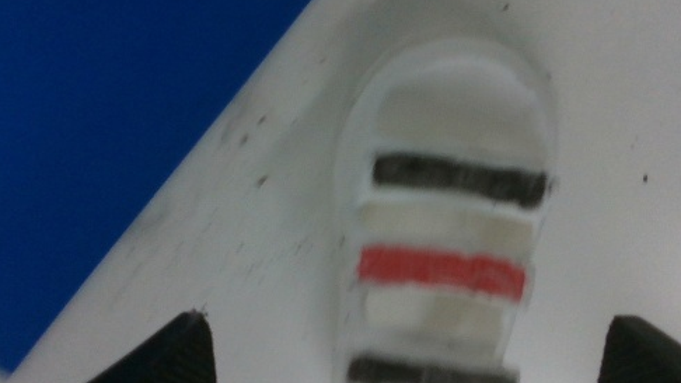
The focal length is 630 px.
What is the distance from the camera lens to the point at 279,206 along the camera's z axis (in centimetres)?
18.2

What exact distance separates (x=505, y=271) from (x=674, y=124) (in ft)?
0.223

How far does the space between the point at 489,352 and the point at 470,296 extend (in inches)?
0.57

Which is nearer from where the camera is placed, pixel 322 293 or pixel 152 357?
pixel 152 357

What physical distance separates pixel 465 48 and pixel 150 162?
90 millimetres

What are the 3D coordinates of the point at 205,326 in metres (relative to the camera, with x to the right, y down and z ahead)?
(-0.024, 0.024, 0.112)

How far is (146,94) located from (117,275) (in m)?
0.056

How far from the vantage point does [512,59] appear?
161 millimetres

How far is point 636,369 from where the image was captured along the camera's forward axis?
10.1 cm

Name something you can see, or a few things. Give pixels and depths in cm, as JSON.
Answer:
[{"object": "mat", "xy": [76, 107], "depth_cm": 17.2}, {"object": "shoe", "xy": [442, 251], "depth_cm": 14.6}]

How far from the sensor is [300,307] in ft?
0.635

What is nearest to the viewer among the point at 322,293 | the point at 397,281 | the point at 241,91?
the point at 397,281

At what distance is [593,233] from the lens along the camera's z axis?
182 millimetres

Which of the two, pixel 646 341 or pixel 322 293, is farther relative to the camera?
pixel 322 293

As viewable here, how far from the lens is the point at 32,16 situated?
16.4cm

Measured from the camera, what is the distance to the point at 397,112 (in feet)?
0.506

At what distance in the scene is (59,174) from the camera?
0.586ft

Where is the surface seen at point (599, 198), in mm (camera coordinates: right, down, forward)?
(74, 2, 178)
